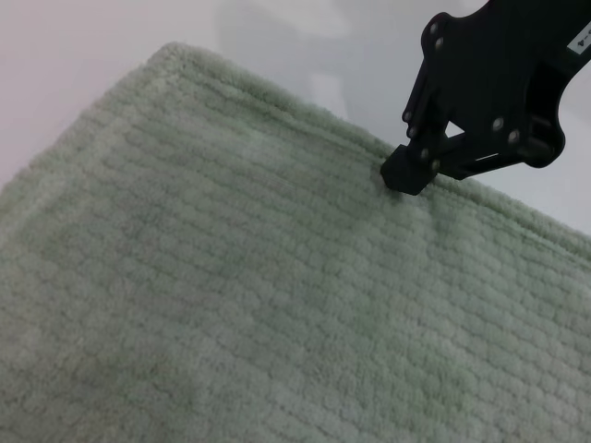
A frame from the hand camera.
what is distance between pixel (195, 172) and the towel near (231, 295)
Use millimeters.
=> Approx. 67 mm.
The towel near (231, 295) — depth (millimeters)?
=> Approx. 240 mm.
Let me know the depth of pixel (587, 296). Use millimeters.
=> Approx. 272 mm.
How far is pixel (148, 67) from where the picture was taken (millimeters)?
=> Approx. 296 mm.
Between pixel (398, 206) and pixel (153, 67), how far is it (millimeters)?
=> Approx. 146 mm.
